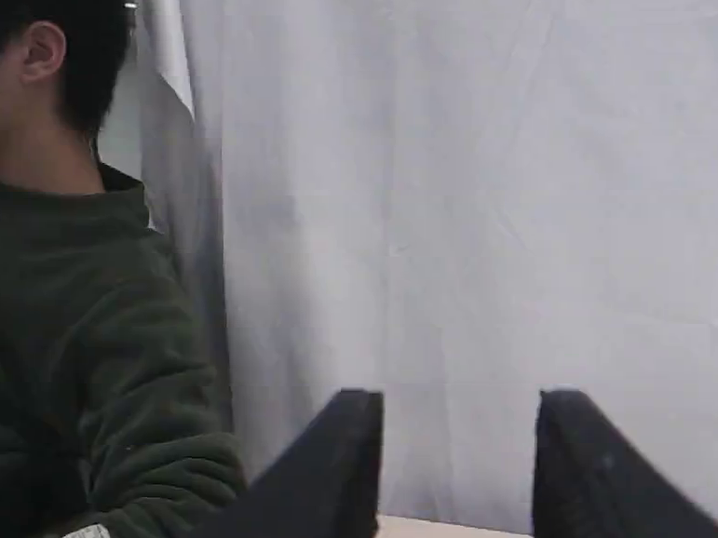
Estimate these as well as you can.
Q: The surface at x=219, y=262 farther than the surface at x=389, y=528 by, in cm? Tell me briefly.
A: By about 15.3 cm.
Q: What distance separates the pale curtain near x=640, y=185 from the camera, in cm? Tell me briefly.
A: Maybe 67.2 cm.
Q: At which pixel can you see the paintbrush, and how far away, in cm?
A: I'd need a view that shows the paintbrush, and this one doesn't.
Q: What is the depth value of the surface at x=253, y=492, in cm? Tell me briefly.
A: Close to 8.7 cm.
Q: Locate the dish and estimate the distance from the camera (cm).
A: I don't see any dish in this image.
